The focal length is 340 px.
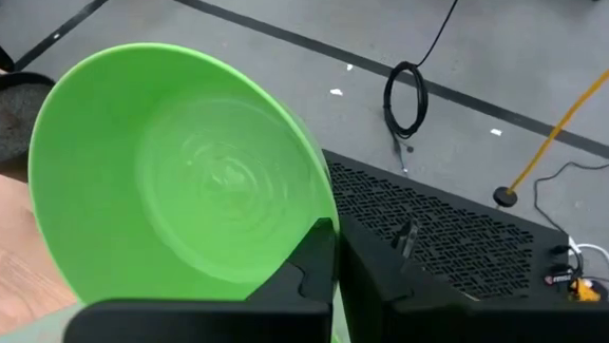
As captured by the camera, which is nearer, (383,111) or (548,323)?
(548,323)

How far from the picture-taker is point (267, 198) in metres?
0.143

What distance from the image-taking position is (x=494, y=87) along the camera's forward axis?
159.8cm

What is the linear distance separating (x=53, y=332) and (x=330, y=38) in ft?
5.820

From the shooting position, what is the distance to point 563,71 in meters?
1.634

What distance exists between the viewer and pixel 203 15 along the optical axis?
6.187ft

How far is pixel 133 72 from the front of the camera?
0.398 feet

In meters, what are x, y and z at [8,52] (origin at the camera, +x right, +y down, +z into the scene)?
(-1.466, -0.591, 1.665)

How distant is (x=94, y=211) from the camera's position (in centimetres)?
14.2

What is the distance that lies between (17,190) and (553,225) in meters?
1.538

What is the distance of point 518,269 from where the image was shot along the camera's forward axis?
0.630 m

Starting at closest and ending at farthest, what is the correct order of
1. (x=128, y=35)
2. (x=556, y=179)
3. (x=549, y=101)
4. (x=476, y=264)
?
(x=476, y=264), (x=556, y=179), (x=549, y=101), (x=128, y=35)

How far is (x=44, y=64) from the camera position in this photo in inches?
65.60

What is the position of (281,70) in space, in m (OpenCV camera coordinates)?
(-0.115, -0.493, 1.680)

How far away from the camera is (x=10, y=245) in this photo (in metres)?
0.392

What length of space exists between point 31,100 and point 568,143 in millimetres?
1753

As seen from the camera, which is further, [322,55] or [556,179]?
[322,55]

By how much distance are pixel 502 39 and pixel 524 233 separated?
1456mm

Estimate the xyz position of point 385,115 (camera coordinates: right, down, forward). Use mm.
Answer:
(354, -244, 1515)

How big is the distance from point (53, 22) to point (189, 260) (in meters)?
2.224

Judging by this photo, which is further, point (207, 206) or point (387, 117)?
point (387, 117)

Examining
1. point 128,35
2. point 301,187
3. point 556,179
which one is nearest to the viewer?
point 301,187

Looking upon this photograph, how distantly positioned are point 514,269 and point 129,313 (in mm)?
736
